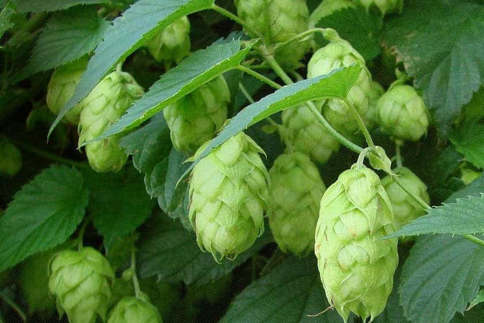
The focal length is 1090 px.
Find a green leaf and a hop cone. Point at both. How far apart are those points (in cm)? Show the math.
Green leaf: at (181, 82), depth ≈ 37.0 cm
Hop cone: at (356, 244), depth ≈ 32.6 cm
Difference across the image ≈ 7.5 cm
Depth difference = 37.0 - 32.6 = 4.4 cm
Distance = √(difference across the image² + depth difference²) = √(7.5² + 4.4²) = 8.7 cm
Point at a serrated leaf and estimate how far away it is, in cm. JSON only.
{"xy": [66, 39], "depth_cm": 45.8}
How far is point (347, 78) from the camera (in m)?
0.338
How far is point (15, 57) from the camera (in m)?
0.479
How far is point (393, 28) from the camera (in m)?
0.446
